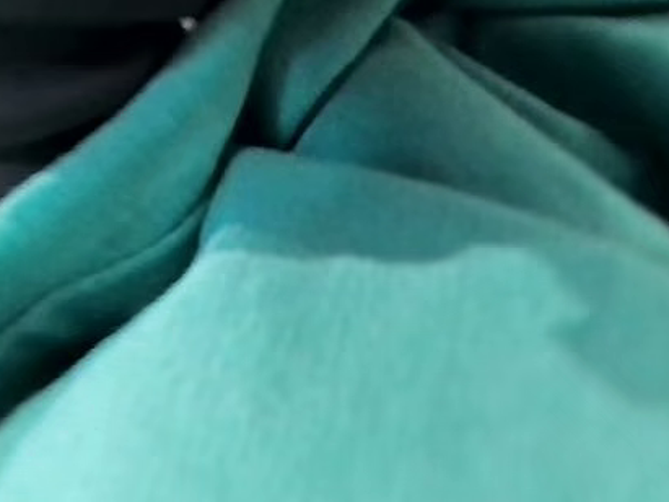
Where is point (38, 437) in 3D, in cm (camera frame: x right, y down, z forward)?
(-3.7, 2.3, 6.2)

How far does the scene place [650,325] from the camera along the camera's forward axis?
0.06 metres

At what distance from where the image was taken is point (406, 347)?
0.06m

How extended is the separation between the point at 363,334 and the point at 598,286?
0.03 metres

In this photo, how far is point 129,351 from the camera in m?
0.07

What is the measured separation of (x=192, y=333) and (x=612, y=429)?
4.9 cm

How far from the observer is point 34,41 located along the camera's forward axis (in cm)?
5.6

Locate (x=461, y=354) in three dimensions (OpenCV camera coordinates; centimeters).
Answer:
(1.5, 1.2, 6.1)

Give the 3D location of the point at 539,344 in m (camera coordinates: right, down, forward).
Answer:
(0.024, 0.011, 0.062)

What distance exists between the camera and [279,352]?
6.1cm

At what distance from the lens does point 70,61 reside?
0.192 feet

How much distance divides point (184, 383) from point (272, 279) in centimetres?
2.0

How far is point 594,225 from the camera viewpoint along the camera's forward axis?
0.07 meters

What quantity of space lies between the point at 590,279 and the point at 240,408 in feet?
0.15

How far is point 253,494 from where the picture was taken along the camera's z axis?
6.8 centimetres

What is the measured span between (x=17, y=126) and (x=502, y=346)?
0.07 meters

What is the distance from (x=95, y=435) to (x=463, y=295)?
1.99 inches

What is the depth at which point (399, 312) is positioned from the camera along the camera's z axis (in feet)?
0.21
